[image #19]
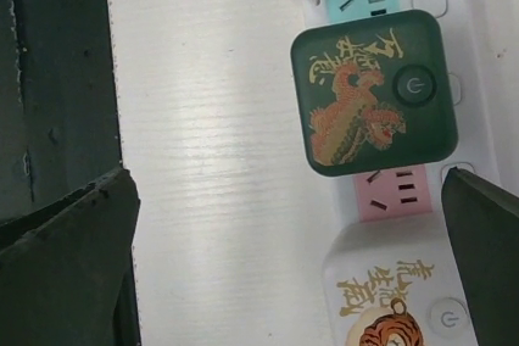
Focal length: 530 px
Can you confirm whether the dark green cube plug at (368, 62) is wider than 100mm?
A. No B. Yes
A
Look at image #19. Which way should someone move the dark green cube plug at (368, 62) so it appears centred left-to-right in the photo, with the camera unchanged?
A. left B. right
A
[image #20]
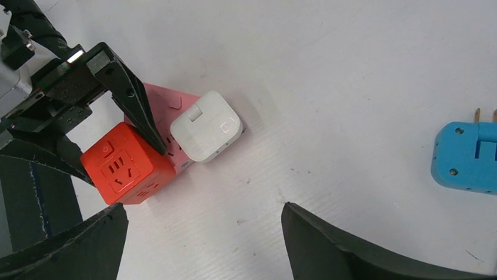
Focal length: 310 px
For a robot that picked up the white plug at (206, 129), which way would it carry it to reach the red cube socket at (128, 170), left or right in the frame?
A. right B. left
B
